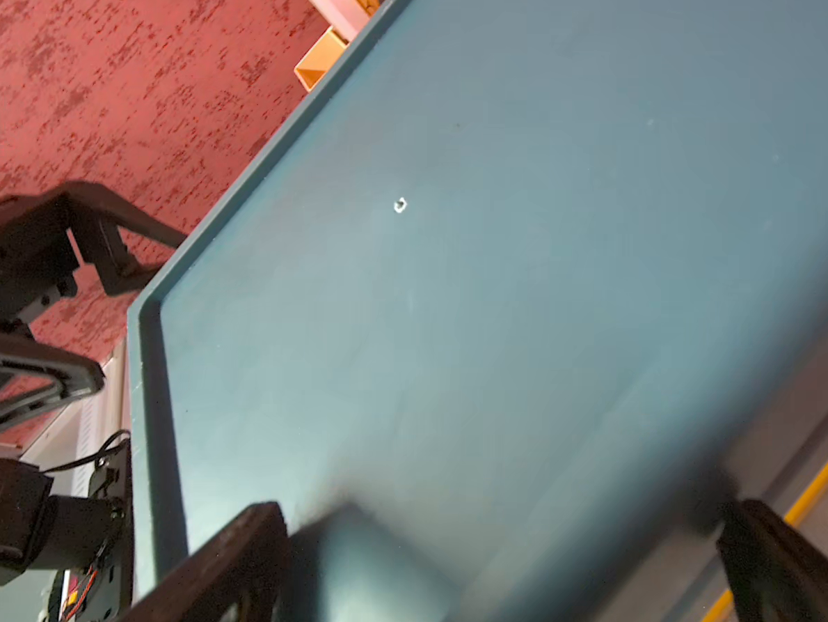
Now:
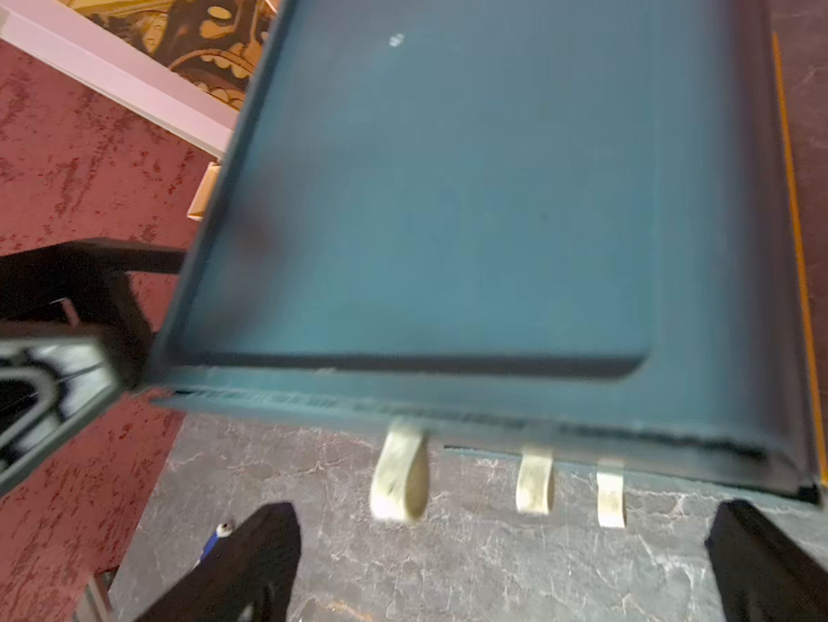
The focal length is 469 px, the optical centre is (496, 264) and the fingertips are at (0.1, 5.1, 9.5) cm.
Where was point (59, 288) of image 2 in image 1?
[67, 220]
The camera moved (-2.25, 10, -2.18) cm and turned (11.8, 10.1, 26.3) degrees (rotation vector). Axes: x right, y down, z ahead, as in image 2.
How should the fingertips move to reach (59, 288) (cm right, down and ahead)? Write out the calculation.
Same point in image 1: (67, 220)
Lens distortion: small
With the camera's turn undone = (67, 220) rotated by (-11.8, -10.1, -26.3) degrees = (-86, 586)
Disparity in y = 586 − 288 = 298 px
Pixels from centre = 586 − 264 = 322 px
Depth = (focal length × move down − pixels from centre × move ahead) / disparity = (469 × 10 − 322 × (-2.18)) / 298 = (4690 − (-701.96)) / 298 = 5391.96 / 298 = 18.1 cm
Right of the camera = (x − centre x) × depth / focal length = (59 − 496) × 18.1 / 469 = -16.9 cm
Down from the camera = (y − centre y) × depth / focal length = (288 − 264) × 18.1 / 469 = 0.9 cm
From the fingertips = (right, down, depth) − fingertips = (-16.9, 0.9, 18.1) − (0.1, 5.1, 9.5) = (-17.0, -4.2, 8.6) cm
Between the fingers? no
